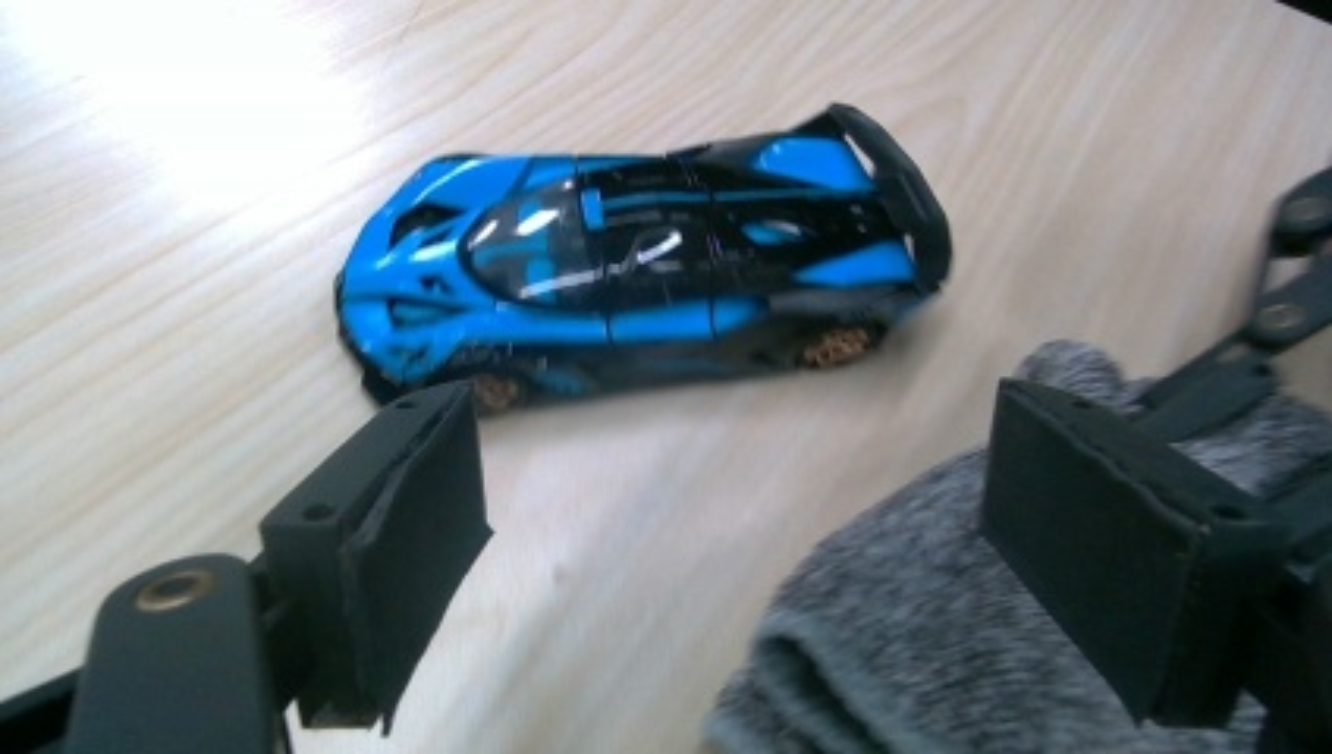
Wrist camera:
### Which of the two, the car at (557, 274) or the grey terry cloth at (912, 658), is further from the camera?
The car

